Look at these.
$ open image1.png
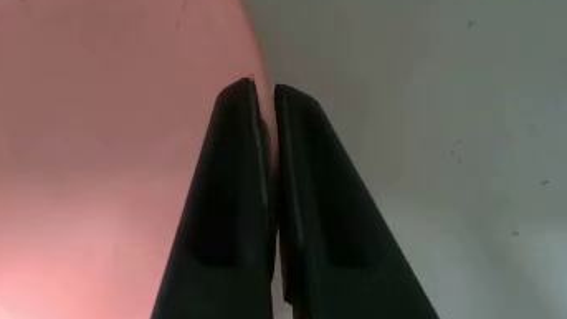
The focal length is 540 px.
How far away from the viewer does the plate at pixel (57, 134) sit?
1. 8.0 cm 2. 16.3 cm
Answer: 2
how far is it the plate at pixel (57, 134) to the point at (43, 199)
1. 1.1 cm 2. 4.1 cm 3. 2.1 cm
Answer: 3
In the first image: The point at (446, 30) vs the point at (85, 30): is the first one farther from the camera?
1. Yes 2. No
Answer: 1
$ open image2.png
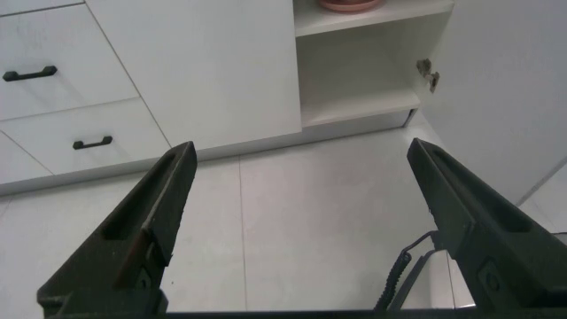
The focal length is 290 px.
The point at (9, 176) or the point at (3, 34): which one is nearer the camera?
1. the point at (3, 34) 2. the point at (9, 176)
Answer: 1
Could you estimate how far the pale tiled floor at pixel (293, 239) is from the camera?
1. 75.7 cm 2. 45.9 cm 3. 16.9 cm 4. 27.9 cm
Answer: 1
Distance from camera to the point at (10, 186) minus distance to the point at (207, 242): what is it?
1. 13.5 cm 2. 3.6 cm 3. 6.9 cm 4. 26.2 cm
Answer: 1
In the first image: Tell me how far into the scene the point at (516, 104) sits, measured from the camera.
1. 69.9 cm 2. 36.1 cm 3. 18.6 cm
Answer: 3
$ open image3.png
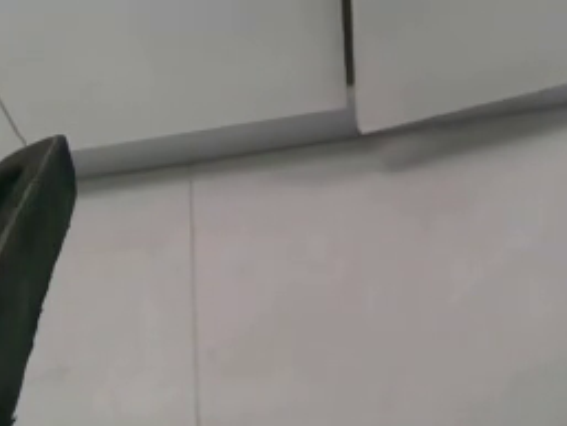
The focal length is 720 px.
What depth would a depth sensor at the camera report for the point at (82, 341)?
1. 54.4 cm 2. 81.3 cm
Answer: 2
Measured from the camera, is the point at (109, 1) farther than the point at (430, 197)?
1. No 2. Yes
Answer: 1
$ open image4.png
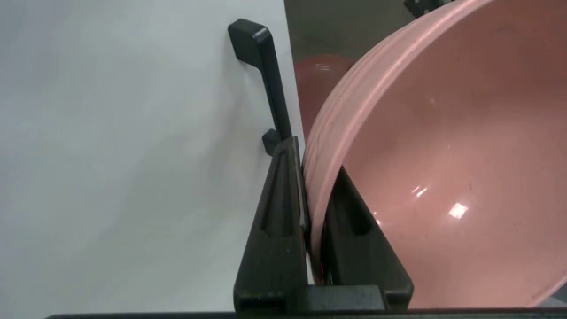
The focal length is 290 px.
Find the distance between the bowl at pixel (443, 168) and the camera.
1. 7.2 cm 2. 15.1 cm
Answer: 2
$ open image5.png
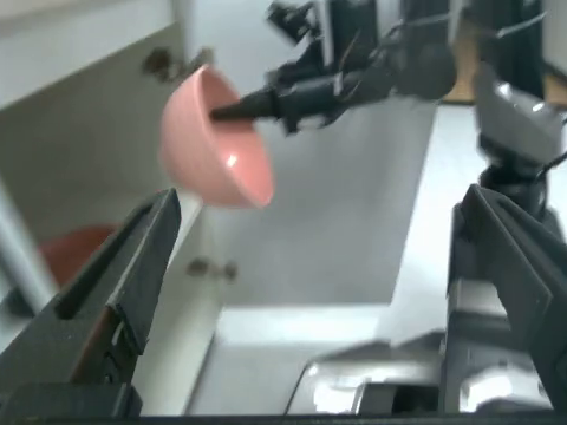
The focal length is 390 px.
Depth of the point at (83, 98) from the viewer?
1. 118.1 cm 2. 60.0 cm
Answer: 2
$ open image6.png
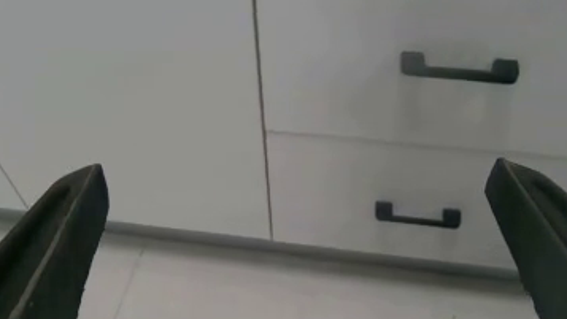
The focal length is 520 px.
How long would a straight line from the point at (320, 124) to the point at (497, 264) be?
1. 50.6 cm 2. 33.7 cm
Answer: 2
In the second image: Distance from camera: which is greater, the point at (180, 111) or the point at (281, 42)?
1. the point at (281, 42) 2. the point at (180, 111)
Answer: 2
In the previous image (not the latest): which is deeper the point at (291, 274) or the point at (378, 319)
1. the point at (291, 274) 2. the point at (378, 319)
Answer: 2
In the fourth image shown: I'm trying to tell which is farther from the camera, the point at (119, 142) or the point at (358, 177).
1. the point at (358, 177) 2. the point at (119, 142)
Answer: 1
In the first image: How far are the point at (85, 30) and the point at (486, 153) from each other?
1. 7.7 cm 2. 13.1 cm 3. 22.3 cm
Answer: 2
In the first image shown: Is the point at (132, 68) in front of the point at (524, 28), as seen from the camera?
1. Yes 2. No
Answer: 1
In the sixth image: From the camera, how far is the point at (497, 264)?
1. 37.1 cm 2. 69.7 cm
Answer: 2
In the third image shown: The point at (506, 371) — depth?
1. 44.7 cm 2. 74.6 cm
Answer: 2
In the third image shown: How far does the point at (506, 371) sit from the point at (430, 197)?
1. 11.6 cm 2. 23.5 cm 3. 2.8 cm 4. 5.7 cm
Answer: 2
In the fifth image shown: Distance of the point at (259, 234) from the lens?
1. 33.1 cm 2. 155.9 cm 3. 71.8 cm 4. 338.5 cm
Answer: 3
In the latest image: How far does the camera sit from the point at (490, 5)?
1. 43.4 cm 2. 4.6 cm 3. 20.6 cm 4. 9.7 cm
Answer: 1
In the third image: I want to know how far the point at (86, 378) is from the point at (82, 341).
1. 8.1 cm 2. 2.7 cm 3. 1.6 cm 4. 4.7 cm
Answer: 4
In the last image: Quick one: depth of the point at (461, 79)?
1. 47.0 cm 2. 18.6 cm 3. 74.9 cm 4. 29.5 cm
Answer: 1
